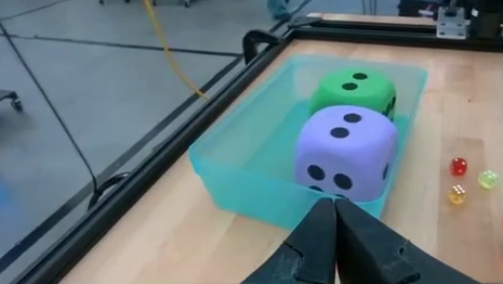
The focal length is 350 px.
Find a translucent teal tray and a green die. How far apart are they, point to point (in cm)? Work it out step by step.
Translucent teal tray: pixel (240, 154), depth ≈ 39.6 cm
Green die: pixel (354, 86), depth ≈ 37.5 cm
Gap across the image ≈ 14.5 cm
Depth gap = 39.6 - 37.5 = 2.1 cm
Total distance = sqrt(gap across the image^2 + depth gap^2) = sqrt(14.5^2 + 2.1^2) = 14.7 cm
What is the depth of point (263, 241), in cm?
31.8
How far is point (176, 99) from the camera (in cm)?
225.5
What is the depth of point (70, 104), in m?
2.288
